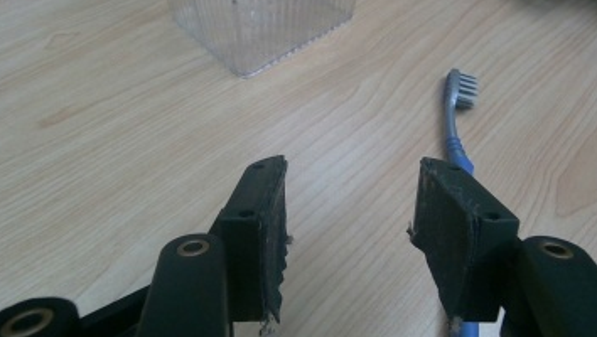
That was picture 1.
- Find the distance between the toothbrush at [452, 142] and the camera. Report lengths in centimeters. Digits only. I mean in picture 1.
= 19.3
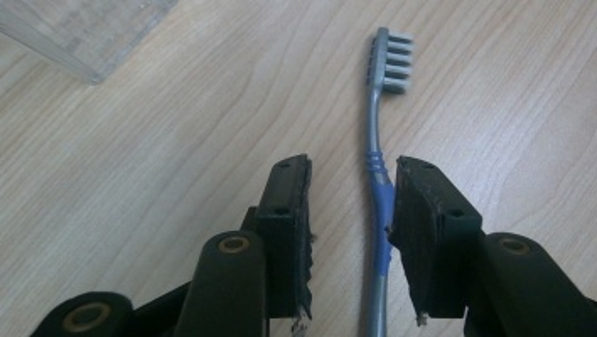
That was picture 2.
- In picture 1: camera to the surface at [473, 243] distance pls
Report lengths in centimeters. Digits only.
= 7.2
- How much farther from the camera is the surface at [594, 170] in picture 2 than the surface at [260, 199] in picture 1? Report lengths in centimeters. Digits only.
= 7.6
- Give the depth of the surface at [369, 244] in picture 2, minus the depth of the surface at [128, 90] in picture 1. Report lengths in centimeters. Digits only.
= -6.1
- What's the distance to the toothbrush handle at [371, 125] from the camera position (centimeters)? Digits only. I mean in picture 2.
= 15.5
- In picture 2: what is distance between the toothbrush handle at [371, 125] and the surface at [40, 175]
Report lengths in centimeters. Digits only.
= 14.2
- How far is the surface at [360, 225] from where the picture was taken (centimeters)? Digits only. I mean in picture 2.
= 15.7
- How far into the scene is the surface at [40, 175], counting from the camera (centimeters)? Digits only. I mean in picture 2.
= 16.1
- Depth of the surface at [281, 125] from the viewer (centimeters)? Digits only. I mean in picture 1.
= 20.5
